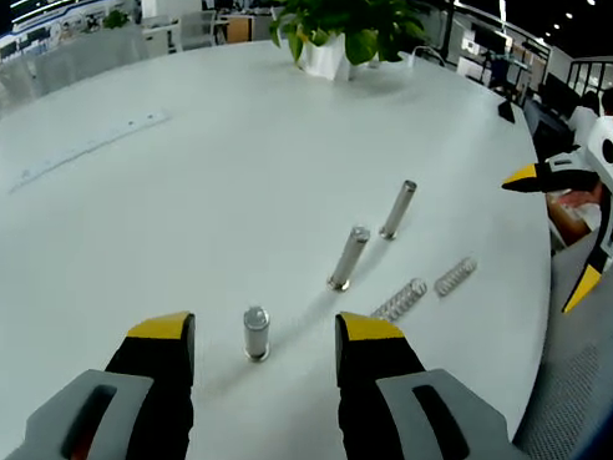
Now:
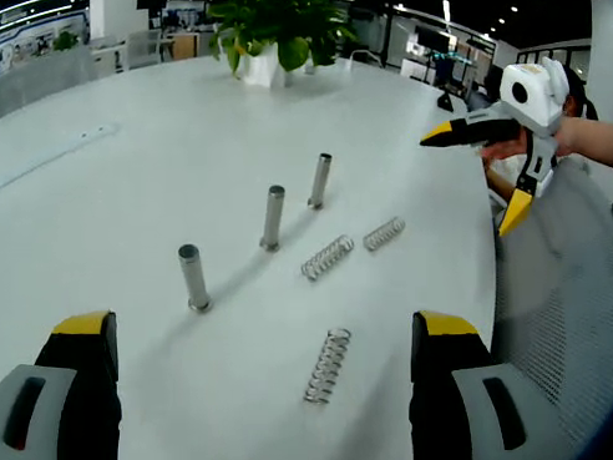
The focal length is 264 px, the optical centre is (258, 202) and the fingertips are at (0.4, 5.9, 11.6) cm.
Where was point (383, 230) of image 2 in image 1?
[455, 272]
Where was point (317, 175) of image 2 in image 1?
[396, 204]
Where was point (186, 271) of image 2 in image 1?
[246, 323]
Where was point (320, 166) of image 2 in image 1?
[402, 195]
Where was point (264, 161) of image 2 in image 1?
[328, 167]
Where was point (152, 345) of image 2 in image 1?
[208, 386]
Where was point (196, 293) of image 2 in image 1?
[253, 342]
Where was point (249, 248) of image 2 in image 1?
[314, 284]
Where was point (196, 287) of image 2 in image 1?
[254, 337]
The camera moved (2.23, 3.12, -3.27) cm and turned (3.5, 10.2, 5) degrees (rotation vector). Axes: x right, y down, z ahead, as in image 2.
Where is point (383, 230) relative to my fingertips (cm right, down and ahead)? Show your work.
Same point in image 1: (455, 272)
Lens distortion: too large to triangulate
Estimated depth ≈ 22.9 cm
Right of the camera ≈ 11.7 cm
Down from the camera ≈ 2.6 cm
From the fingertips = (right, down, depth) − fingertips = (11.7, 2.6, 22.9) − (0.4, 5.9, 11.6) = (11.3, -3.3, 11.3) cm
Between the fingers? no
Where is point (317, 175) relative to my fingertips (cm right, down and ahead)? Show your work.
Same point in image 1: (396, 204)
Lens distortion: noticeable, but triangulation still works here
Without the rotation = (396, 204) rotated by (-3.5, -10.2, -5) degrees = (341, 210)
Parallax in y = 210 − 175 = 35 px
Pixels from centre = 210 − 202 = 8 px
Depth = (focal length × move down − pixels from centre × move ahead) ÷ parallax = (264 × 3.12 − 8 × (-3.27)) ÷ 35 = (823.68 − (-26.16)) ÷ 35 = 849.84 ÷ 35 = 24.3 cm
Right of the camera = (x − centre x) × depth ÷ focal length = (317 − 258) × 24.3 ÷ 264 = 5.4 cm
Down from the camera = (y − centre y) × depth ÷ focal length = (175 − 202) × 24.3 ÷ 264 = -2.5 cm
From the fingertips = (right, down, depth) − fingertips = (5.4, -2.5, 24.3) − (0.4, 5.9, 11.6) = (5.0, -8.4, 12.7) cm
Between the fingers? no
